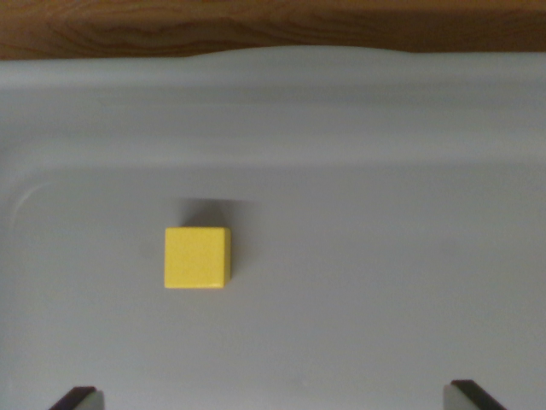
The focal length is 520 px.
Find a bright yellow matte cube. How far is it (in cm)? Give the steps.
Position in the image: (198, 252)
Opposite edges: (197, 227), (197, 287)
Size in the image = 287 - 227 = 60 px
Real size ≈ 4.3 cm
Distance from the camera = focal length × real size / size in the image = 520 × 4.3 / 60 = 37.3 cm
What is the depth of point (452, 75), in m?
0.317
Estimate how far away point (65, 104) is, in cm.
35.0
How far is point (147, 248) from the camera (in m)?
0.428
